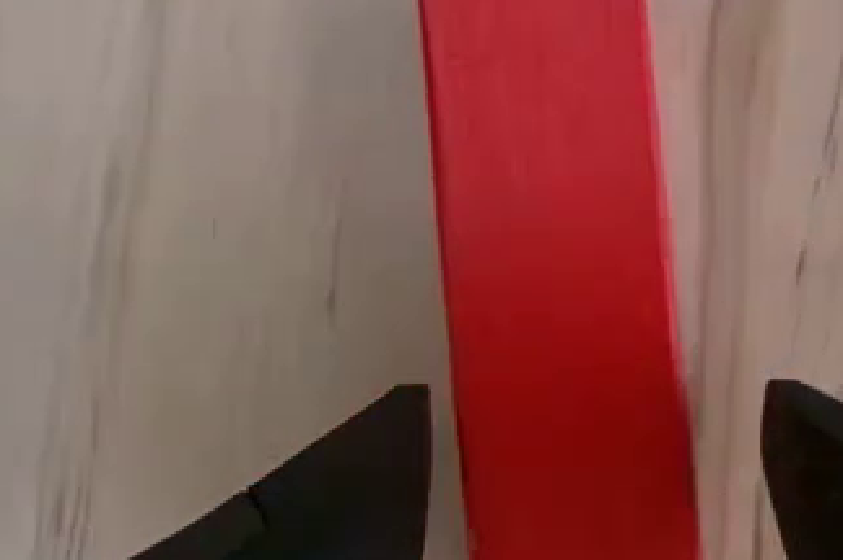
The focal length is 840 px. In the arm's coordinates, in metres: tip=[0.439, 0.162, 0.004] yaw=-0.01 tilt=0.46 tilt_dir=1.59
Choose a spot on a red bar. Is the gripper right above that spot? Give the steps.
Red bar: pixel (571, 410)
Where the gripper would land: (607, 413)
Error right in the image ≈ -0.005 m
Error up in the image ≈ 0.001 m
Image right, in the arm's axes = (cos(yaw), sin(yaw)) = (cos(-0.01), sin(-0.01)) = (1.000, -0.010)
Image up, in the arm's axes = (-sin(yaw), cos(yaw)) = (0.010, 1.000)
Move = error right × image right + error up × image up = -0.005 × (1.000, -0.010) + 0.001 × (0.010, 1.000) = (-0.005, 0.001) m
Goal = tip + move = (0.439, 0.162) + (-0.005, 0.001) = (0.434, 0.163) m
Length of the move = √((-0.005)² + 0.001²) = 0.005 m
Lined up (within 0.02 m)? 0.005 < 0.02, so yes
